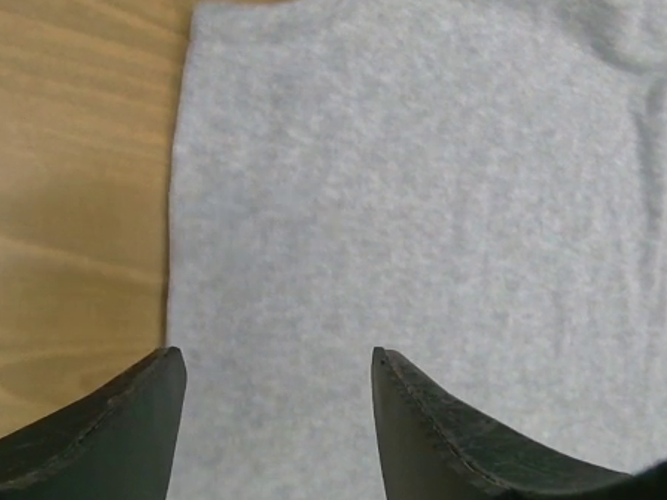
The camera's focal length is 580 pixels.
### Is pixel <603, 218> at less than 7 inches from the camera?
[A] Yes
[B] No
B

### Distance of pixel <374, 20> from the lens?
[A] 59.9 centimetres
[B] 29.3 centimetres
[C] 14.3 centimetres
B

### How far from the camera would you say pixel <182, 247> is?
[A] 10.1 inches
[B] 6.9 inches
A

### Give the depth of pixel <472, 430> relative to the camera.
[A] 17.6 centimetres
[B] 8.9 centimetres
B

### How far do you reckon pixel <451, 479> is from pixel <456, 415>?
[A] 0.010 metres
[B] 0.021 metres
B

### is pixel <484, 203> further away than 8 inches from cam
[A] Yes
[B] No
A

